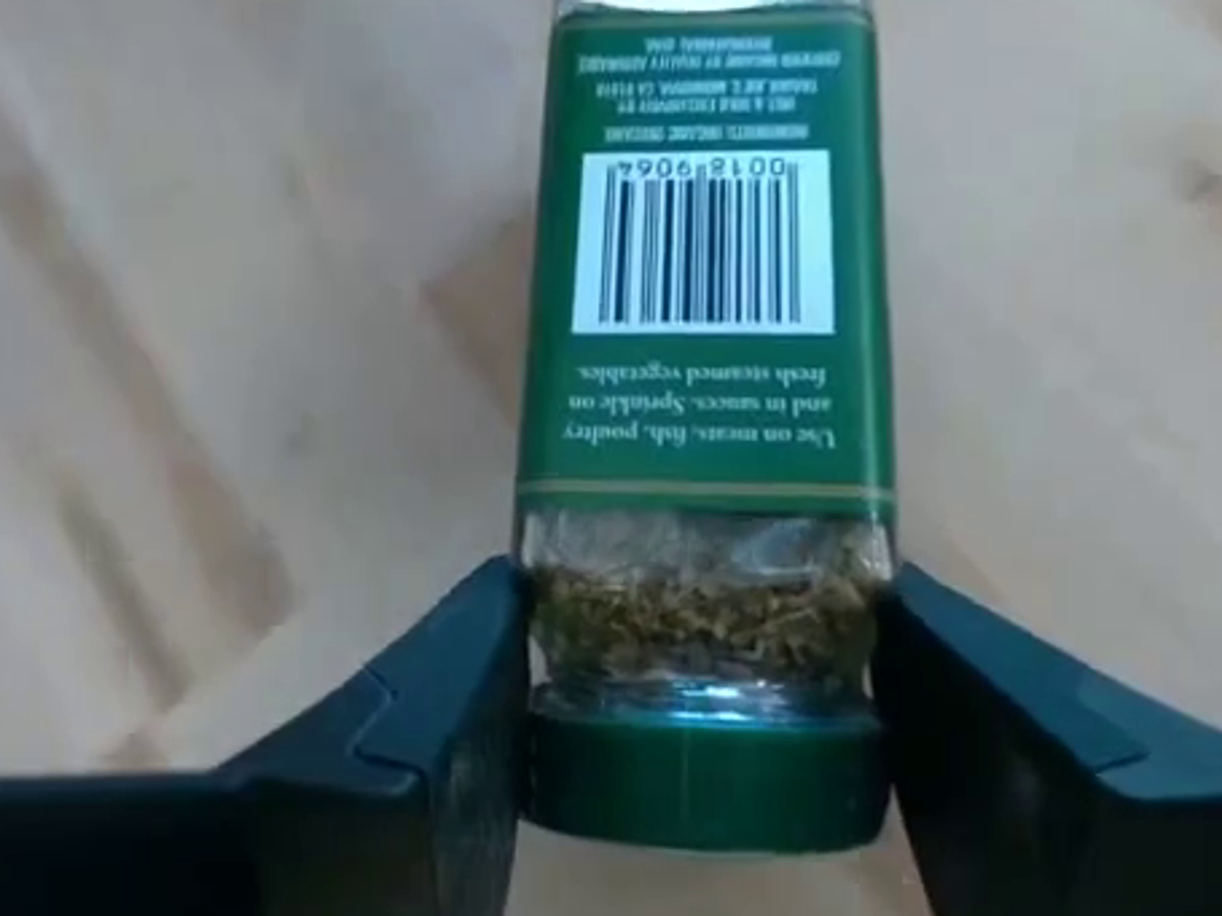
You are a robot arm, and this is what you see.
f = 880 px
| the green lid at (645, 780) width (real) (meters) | 0.013 |
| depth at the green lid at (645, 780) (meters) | 0.086 |
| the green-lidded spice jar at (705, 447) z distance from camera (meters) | 0.094 |
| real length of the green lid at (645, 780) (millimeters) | 37 |
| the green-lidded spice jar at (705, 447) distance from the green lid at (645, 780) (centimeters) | 3.5 |
